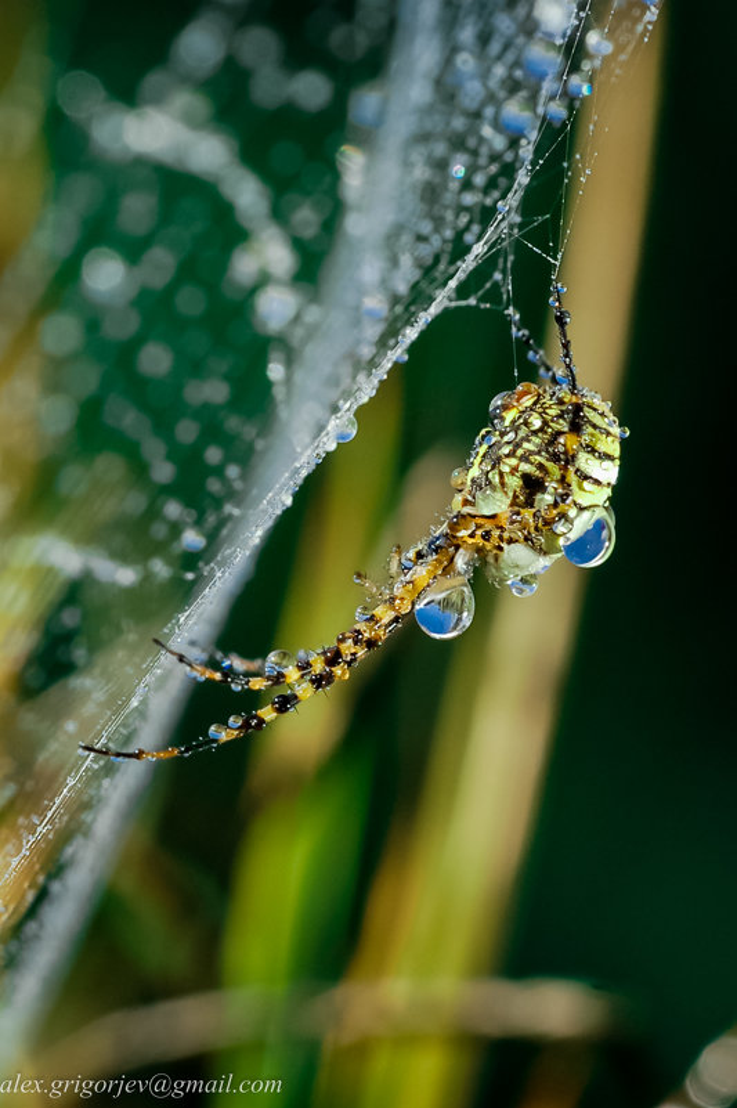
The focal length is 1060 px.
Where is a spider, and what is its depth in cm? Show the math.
Location: (483, 526)
Edges: (118, 758), (611, 414)
Size in pixels = sqrt((611 - 118)^2 + (758 - 414)^2) = 601 px
True size: about 3.2 cm
Distance = focal length * true size / size in pixels = 1060 * 3.2 / 601 = 5.6 cm
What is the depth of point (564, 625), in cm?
7.8
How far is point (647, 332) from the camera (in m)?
0.076
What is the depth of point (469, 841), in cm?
8.1
